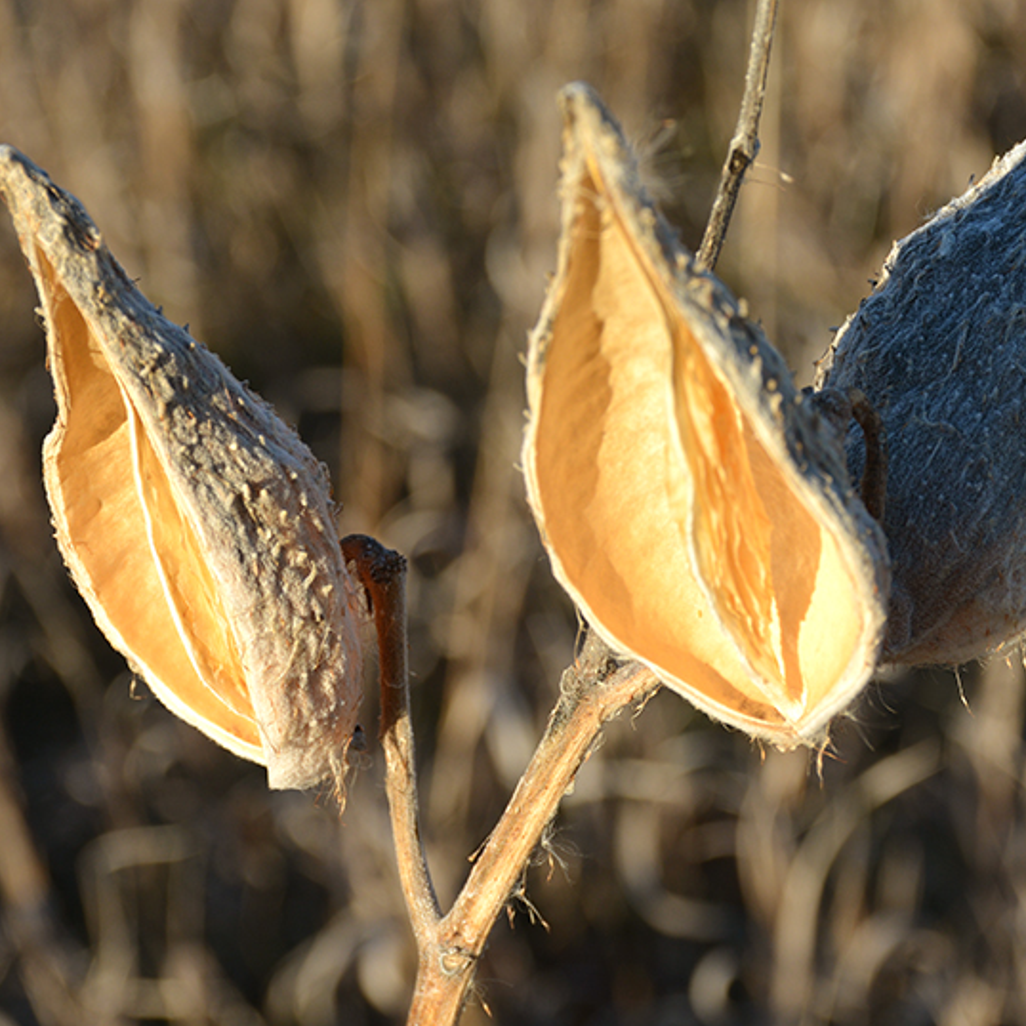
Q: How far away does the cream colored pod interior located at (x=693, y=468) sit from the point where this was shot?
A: Approx. 228 mm
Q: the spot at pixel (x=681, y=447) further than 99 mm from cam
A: Yes
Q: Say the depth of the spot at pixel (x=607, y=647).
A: Approx. 237 mm
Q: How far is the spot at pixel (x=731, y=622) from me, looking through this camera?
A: Approx. 236 mm
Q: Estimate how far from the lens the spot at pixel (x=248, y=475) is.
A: Approx. 236 mm
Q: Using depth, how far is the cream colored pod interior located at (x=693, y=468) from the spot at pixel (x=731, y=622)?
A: Approx. 21 mm
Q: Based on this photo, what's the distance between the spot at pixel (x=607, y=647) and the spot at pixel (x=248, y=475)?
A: Approx. 47 mm
